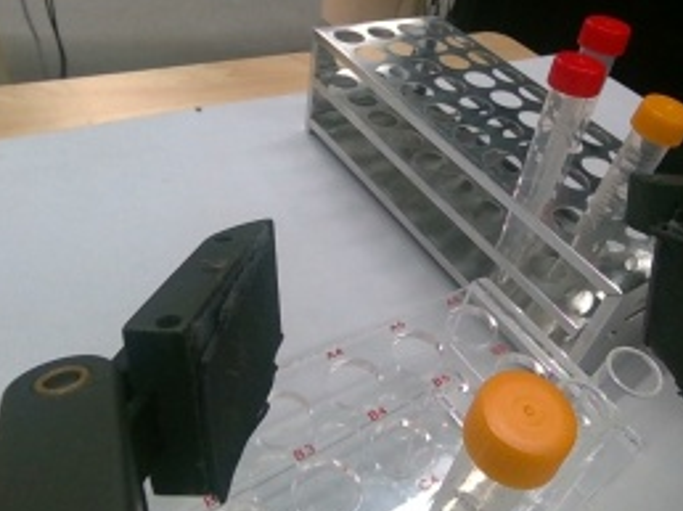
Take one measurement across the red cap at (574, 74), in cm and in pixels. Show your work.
True span ≈ 2.0 cm
Opposite edges: (551, 66), (601, 83)
Span in pixels = √((601 − 551)² + (83 − 66)²) = 53 px
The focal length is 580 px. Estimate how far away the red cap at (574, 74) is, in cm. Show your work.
Depth = focal length × true span / span in pixels = 580 × 2.0 / 53 = 21.9 cm
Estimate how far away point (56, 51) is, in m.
1.741
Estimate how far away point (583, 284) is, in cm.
23.8
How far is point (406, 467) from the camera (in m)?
0.156
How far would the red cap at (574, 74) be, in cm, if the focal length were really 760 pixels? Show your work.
Depth = focal length × true span / span in pixels = 760 × 2.0 / 53 = 28.7 cm
